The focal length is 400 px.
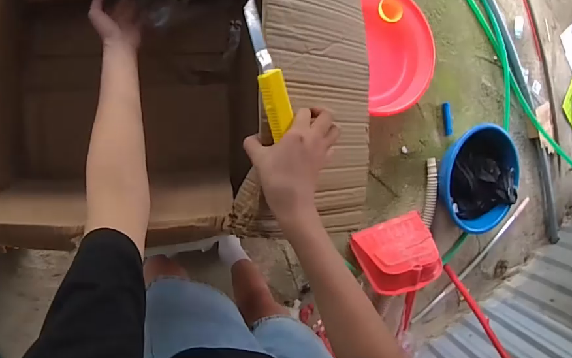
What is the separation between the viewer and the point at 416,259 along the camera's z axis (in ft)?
4.158

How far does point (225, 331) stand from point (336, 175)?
30.9 cm

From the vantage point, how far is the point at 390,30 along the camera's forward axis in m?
1.361

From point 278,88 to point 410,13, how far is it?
108.8 centimetres

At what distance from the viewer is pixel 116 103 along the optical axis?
17.15 inches

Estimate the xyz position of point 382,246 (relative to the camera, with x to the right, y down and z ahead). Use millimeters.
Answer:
(346, 238, 1366)

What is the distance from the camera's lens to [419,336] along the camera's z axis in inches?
61.15

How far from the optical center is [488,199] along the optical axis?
1.458m

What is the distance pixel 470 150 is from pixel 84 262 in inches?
59.35

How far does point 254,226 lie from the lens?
1.611 feet

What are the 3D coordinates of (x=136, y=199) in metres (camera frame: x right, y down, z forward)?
(-0.146, 0.023, 0.379)

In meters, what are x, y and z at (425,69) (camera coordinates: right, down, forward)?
(0.531, -0.366, 1.380)

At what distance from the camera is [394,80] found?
1419 millimetres

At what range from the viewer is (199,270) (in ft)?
4.203

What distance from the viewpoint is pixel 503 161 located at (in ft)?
4.722
